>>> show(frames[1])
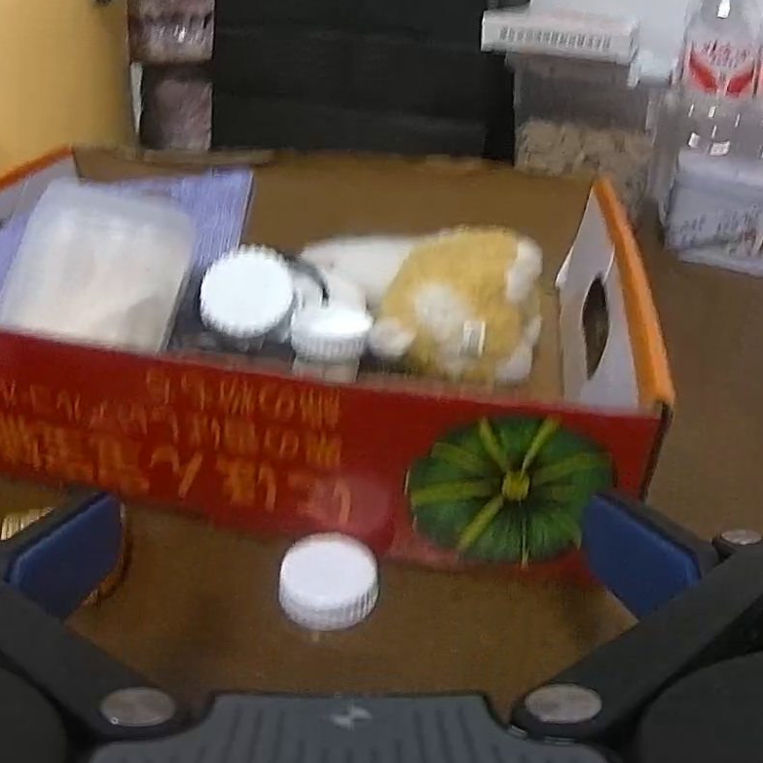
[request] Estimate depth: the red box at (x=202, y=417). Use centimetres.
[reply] 20.7 cm
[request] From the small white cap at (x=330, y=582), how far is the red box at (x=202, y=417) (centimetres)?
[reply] 6.1 cm
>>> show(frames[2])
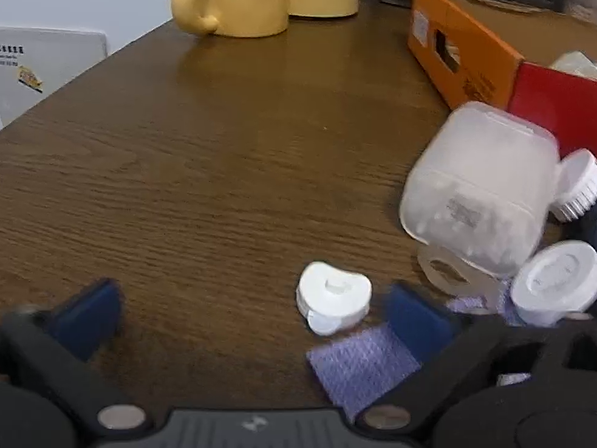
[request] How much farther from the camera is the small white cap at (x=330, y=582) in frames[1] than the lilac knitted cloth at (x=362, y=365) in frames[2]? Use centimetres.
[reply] 6.4 cm
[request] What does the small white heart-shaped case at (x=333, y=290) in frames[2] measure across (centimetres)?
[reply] 2.7 cm
